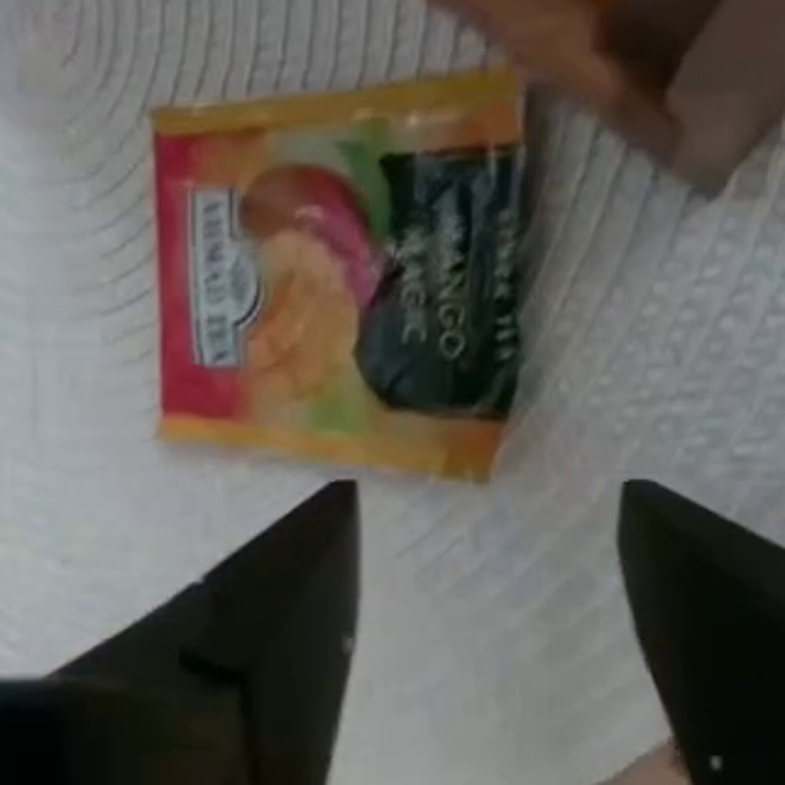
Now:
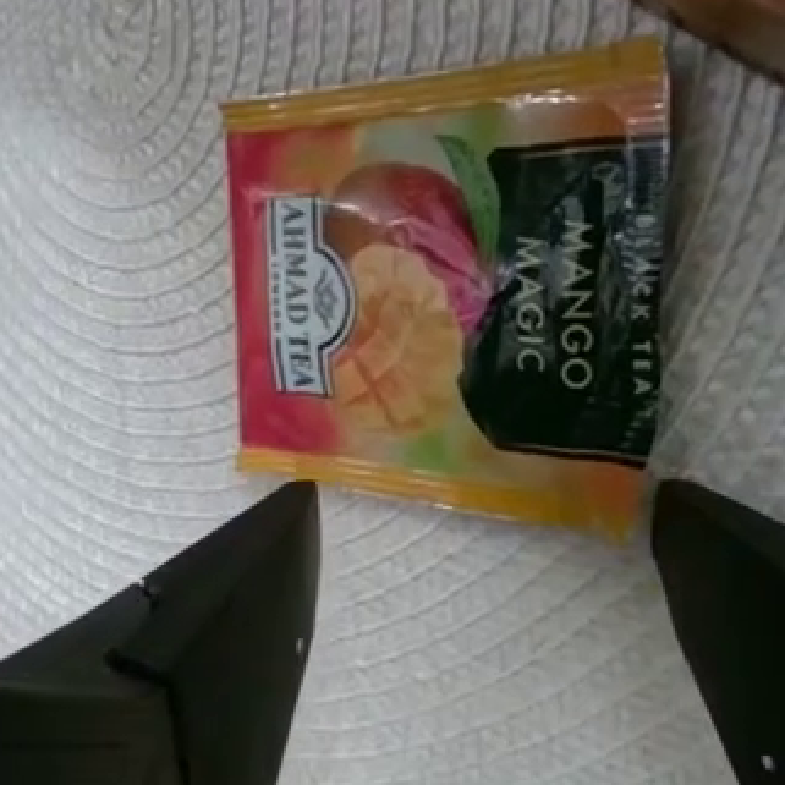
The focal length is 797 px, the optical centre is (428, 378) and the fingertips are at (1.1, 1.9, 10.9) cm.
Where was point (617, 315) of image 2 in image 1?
[483, 294]
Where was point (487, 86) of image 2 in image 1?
[376, 103]
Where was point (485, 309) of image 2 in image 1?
[376, 289]
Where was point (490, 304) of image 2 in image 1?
[380, 285]
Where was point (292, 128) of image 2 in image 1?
[212, 131]
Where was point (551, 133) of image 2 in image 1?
[428, 143]
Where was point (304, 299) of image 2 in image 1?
[220, 282]
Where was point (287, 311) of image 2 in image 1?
[205, 293]
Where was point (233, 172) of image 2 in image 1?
[159, 167]
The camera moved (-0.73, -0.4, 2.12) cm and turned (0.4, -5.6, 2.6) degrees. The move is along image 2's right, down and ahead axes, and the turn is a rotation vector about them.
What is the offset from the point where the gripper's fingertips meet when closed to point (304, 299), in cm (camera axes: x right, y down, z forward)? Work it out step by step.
Match in image 1: (220, 282)
Lens distortion: small
Corrected for the turn = (220, 282) rotated by (-0.4, 5.6, -2.6) degrees = (298, 297)
Parallax in x = 298 - 304 = -6 px, too small to triangulate
Estimated depth ≈ 12.8 cm
Right of the camera = (x - centre x) · depth / focal length = (304 - 428) · 12.8 / 797 = -2.0 cm
Down from the camera = (y - centre y) · depth / focal length = (299 - 378) · 12.8 / 797 = -1.3 cm
From the fingertips = (right, down, depth) - fingertips = (-2.0, -1.3, 12.8) - (1.1, 1.9, 10.9) = (-3.1, -3.2, 1.9) cm
Between the fingers? no
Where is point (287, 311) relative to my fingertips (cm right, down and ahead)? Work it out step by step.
Match in image 1: (205, 293)
Lens distortion: small
Corrected for the turn = (205, 293) rotated by (-0.4, 5.6, -2.6) degrees = (284, 309)
Parallax in x = 284 - 287 = -3 px, too small to triangulate
Estimated depth ≈ 13.0 cm
Right of the camera = (x - centre x) · depth / focal length = (287 - 428) · 13.0 / 797 = -2.3 cm
Down from the camera = (y - centre y) · depth / focal length = (311 - 378) · 13.0 / 797 = -1.1 cm
From the fingertips = (right, down, depth) - fingertips = (-2.3, -1.1, 13.0) - (1.1, 1.9, 10.9) = (-3.4, -3.0, 2.1) cm
Between the fingers? no
